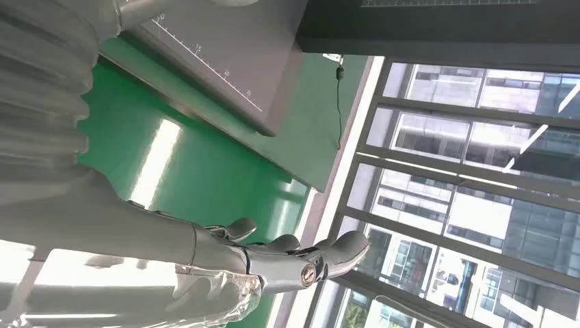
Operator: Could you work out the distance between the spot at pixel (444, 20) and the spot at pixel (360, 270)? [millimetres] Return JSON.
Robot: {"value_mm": 2881}
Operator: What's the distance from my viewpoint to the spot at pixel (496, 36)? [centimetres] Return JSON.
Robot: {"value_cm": 32.8}
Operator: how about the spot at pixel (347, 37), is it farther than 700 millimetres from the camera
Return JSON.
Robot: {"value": false}
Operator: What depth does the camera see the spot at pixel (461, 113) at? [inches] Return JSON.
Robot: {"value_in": 120.4}
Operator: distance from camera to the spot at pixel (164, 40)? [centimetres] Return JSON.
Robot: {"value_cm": 27.2}
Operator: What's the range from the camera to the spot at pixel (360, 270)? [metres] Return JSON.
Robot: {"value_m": 2.920}
